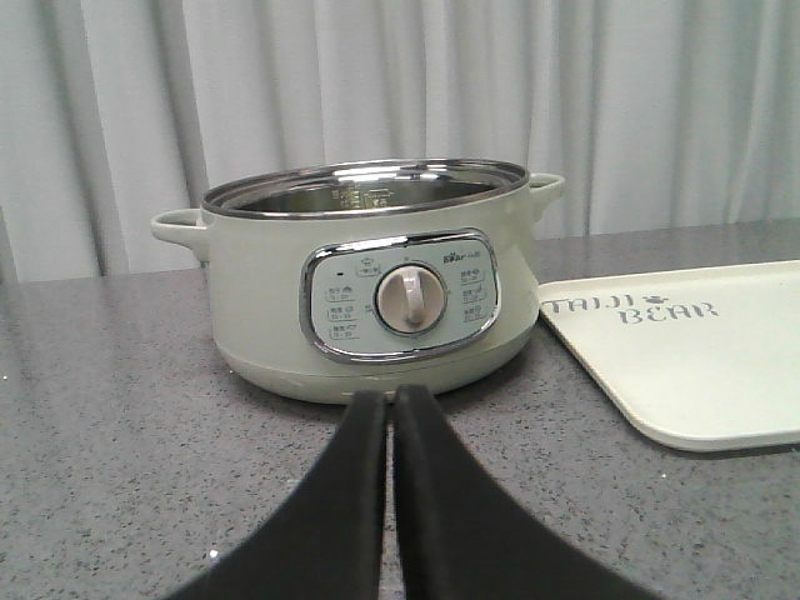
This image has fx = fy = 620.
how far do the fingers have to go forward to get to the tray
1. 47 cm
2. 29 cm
2. 29 cm
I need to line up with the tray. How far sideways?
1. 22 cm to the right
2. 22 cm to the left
1. 22 cm to the right
